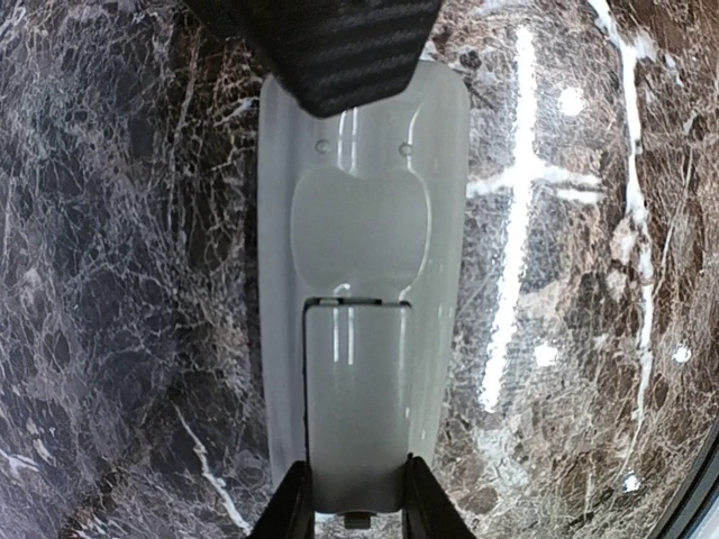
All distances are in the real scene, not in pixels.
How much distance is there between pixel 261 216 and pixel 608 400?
135 millimetres

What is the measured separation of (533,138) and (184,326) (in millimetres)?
117

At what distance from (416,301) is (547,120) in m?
0.065

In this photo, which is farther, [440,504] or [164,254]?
[164,254]

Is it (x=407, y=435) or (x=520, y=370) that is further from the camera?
(x=520, y=370)

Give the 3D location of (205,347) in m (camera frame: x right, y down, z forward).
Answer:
(-0.045, 0.024, 0.113)

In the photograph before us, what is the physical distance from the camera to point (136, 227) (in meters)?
0.104

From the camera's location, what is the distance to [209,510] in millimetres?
133

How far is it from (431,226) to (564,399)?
0.086 metres

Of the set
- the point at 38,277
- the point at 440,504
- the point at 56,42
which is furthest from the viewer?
the point at 38,277

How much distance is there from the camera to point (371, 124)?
76mm

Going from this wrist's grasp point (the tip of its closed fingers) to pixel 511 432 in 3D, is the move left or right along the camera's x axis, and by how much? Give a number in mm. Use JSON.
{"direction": "right", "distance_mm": 54}

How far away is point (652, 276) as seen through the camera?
0.341ft

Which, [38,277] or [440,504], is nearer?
[440,504]

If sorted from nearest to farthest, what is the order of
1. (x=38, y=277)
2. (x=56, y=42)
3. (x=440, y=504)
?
1. (x=440, y=504)
2. (x=56, y=42)
3. (x=38, y=277)

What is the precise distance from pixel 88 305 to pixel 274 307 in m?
0.076

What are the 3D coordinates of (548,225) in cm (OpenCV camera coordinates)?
(5.8, -1.3, 10.1)

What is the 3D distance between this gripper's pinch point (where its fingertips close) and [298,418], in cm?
2.3

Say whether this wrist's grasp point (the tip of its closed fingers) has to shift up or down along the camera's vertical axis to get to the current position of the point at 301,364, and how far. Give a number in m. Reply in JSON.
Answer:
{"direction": "up", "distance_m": 0.032}

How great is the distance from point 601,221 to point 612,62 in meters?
0.051

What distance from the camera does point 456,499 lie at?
5.03 inches

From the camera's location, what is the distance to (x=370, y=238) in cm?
8.0

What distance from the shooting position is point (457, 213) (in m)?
0.085

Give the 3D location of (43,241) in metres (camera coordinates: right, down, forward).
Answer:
(-0.108, -0.010, 0.106)

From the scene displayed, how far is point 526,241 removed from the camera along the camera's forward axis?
0.337ft

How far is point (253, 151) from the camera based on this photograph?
9.8 cm

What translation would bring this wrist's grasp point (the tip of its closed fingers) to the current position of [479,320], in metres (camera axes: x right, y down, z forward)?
(0.036, -0.039, 0.016)
